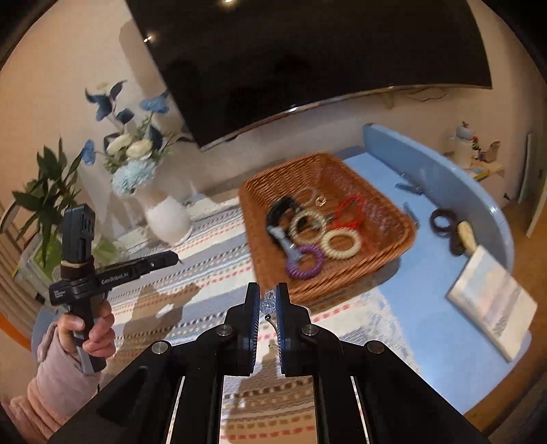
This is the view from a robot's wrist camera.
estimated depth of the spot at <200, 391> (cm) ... 5
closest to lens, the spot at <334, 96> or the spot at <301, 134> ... spot at <334, 96>
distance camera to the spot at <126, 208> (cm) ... 53
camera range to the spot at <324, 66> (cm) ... 29
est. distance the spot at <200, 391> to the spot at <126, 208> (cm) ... 64
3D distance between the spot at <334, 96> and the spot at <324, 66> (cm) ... 7
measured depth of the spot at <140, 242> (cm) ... 55
